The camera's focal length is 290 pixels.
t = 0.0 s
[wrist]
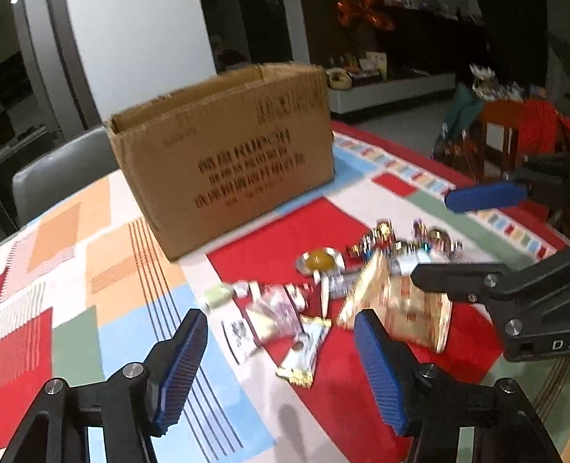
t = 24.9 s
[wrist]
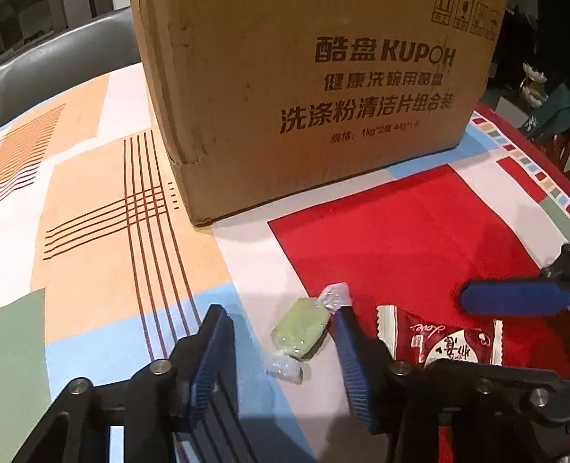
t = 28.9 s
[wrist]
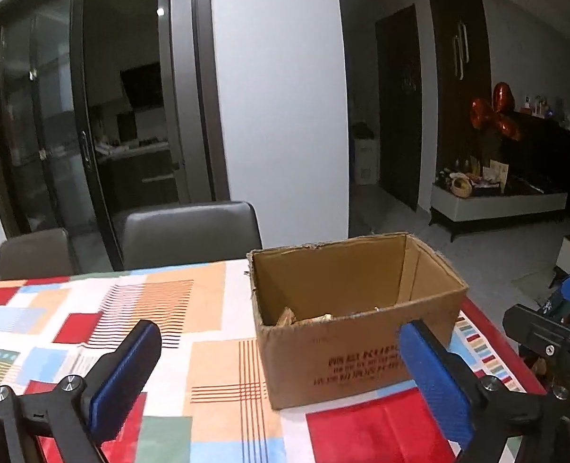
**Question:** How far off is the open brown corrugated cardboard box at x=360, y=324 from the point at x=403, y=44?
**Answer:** 3.084 m

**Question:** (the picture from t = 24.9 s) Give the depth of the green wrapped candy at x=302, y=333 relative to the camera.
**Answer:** 0.115 m

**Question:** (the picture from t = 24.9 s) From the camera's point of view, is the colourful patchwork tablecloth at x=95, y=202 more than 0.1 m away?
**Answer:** yes

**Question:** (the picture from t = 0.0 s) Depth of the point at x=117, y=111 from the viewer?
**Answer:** 1.092 m

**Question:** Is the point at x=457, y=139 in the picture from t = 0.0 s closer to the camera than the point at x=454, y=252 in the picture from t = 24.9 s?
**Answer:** no

